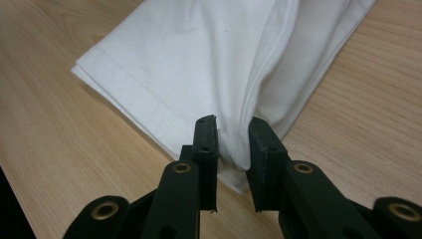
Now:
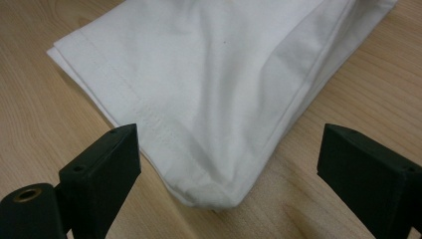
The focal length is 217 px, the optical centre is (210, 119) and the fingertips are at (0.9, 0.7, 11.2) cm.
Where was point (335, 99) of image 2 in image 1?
[348, 72]
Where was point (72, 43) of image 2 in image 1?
[91, 58]
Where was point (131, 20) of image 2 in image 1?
[140, 28]
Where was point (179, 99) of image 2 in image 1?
[192, 91]
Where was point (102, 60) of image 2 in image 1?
[118, 68]
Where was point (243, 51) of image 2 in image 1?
[245, 36]
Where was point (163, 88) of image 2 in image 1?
[176, 83]
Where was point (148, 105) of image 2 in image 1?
[164, 101]
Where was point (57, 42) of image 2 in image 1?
[78, 60]
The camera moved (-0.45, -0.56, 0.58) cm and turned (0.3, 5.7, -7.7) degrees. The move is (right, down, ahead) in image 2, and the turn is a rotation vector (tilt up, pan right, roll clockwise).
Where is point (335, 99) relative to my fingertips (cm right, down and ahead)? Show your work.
In image 1: (348, 72)
Lens distortion: small
Without the rotation = (348, 72) rotated by (-0.3, -5.7, 7.7) degrees = (324, 92)
Parallax in x = 324 − 335 = -11 px
Pixels from centre = 324 − 210 = 114 px
Depth = (focal length × move right − pixels from centre × move ahead) / parallax = (217 × (-0.45) − 114 × 0.58) / (-11) = (-97.65 − 66.12) / (-11) = -163.77 / (-11) = 14.9 cm
Right of the camera = (x − centre x) × depth / focal length = (335 − 210) × 14.9 / 217 = 8.6 cm
Down from the camera = (y − centre y) × depth / focal length = (99 − 119) × 14.9 / 217 = -1.4 cm
From the fingertips = (right, down, depth) − fingertips = (8.6, -1.4, 14.9) − (0.9, 0.7, 11.2) = (7.7, -2.1, 3.7) cm
Is that point where the fingertips would close? no
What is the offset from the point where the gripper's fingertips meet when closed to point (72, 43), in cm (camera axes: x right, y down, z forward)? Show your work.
In image 1: (91, 58)
Lens distortion: small
Without the rotation = (91, 58) rotated by (-0.3, -5.7, 7.7) degrees = (72, 38)
Parallax in y = 38 − 43 = -5 px, too small to triangulate
Estimated depth ≈ 17.0 cm
Right of the camera ≈ -11.0 cm
Down from the camera ≈ -6.0 cm
From the fingertips = (right, down, depth) − fingertips = (-11.0, -6.0, 17.0) − (0.9, 0.7, 11.2) = (-11.9, -6.7, 5.8) cm
Is that point where the fingertips would close? no
